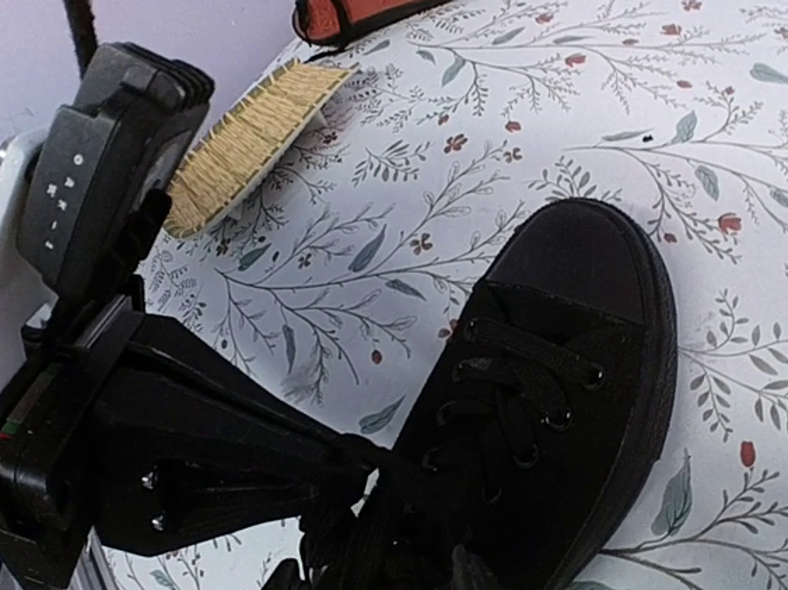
**After turning this image 90 degrees to the right, is the shoe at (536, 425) in the bottom or top half?**
Bottom.

**If someone blew on the shoe from the side facing away from the middle of the photo, which way would it drift in the image, left or right?**
Left.

